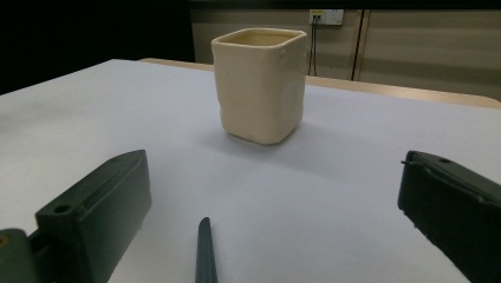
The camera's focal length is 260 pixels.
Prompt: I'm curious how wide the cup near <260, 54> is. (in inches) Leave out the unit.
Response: 3.7

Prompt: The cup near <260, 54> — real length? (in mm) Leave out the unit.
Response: 135

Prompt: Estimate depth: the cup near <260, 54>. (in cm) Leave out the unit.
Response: 22.7

